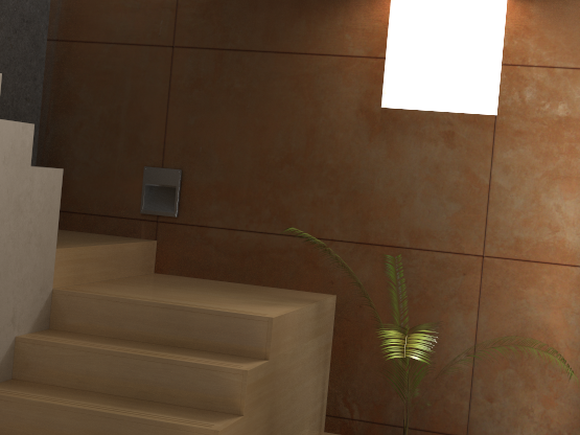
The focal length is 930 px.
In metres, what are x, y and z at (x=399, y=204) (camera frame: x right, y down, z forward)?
(0.57, -0.07, 4.76)

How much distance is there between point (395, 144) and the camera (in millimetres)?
4766

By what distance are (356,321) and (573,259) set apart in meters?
1.15

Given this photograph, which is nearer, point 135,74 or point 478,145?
point 478,145

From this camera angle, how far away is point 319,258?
4.90m

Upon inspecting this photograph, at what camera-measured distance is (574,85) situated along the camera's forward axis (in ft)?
14.7

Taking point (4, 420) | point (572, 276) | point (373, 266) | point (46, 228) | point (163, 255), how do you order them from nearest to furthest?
point (4, 420) < point (46, 228) < point (572, 276) < point (373, 266) < point (163, 255)

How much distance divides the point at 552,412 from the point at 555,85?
1619 millimetres

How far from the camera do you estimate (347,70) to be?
4.84 metres

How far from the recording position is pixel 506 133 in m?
4.59

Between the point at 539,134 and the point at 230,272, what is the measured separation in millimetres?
1796

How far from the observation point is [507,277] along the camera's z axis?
4.60m

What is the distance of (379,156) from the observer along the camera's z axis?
4.79 m

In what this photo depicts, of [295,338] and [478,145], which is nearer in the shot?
[295,338]

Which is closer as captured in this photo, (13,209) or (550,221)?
(13,209)

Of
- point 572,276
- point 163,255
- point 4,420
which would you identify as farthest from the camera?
point 163,255

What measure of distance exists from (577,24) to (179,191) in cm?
228

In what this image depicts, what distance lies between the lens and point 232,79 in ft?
16.6

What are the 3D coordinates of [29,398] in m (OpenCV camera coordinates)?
(-1.01, 0.71, 3.73)

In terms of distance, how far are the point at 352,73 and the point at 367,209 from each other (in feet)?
2.35

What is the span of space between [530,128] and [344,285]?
4.12ft

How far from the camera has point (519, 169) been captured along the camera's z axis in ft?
15.0

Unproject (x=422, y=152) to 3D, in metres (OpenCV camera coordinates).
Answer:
(0.68, -0.34, 4.72)
